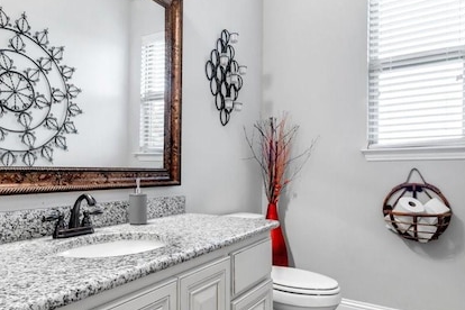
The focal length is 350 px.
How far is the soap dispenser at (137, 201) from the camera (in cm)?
154.6
